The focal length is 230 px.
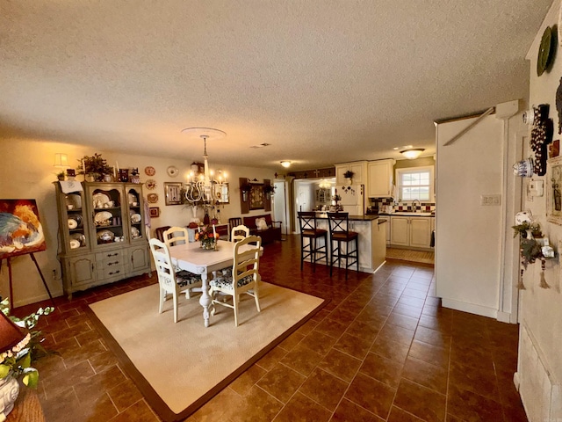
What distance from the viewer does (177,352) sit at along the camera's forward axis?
2.12 m

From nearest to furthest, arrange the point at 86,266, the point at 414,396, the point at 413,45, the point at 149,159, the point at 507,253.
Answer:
the point at 413,45
the point at 414,396
the point at 507,253
the point at 86,266
the point at 149,159

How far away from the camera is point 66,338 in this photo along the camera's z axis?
7.77 ft

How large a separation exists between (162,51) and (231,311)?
8.88 ft

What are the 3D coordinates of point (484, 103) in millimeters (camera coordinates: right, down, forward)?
(2015, -1066, 2250)

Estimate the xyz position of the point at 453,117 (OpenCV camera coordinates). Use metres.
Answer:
(1.99, -1.08, 2.62)

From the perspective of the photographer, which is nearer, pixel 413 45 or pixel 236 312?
pixel 413 45

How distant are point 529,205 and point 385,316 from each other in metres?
1.76

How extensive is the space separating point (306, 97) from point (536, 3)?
1345 mm

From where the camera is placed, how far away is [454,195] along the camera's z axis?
2652mm

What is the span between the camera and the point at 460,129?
2.56 m

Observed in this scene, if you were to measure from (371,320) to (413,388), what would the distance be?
0.90 metres

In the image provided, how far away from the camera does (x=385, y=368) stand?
185 cm

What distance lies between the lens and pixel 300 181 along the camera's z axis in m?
8.14

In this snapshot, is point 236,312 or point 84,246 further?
point 84,246

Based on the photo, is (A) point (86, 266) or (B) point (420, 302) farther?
(A) point (86, 266)

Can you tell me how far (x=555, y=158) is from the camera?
1.10 meters

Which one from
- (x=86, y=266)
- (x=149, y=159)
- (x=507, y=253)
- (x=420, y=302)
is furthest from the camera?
(x=149, y=159)

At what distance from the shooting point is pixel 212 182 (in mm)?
3348

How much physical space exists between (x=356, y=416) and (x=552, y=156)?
1.84 m

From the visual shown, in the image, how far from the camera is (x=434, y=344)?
2129 millimetres

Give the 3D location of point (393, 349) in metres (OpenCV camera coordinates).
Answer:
(1.03, 1.26, 2.07)

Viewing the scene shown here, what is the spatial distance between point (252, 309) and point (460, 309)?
2519 millimetres
